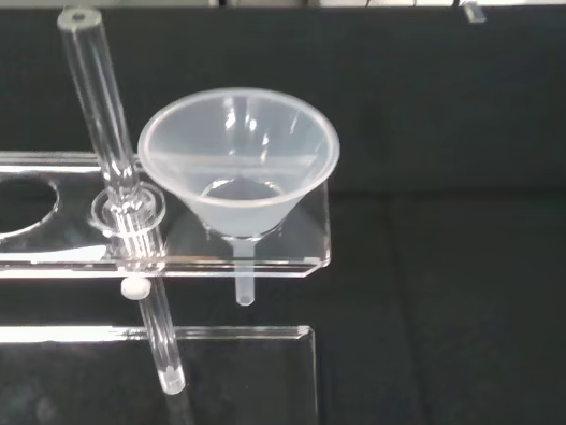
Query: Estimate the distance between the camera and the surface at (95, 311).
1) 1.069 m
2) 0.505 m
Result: 2
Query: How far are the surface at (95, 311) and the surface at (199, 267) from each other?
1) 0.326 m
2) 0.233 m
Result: 2
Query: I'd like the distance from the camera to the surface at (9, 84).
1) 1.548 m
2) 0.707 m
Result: 2
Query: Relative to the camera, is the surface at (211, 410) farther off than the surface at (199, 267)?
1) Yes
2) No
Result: 1
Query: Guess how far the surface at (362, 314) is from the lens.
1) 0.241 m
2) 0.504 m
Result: 2
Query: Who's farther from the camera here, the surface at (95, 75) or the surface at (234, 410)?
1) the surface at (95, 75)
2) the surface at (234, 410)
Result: 2
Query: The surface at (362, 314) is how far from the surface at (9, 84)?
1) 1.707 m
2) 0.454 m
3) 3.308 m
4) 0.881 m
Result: 2
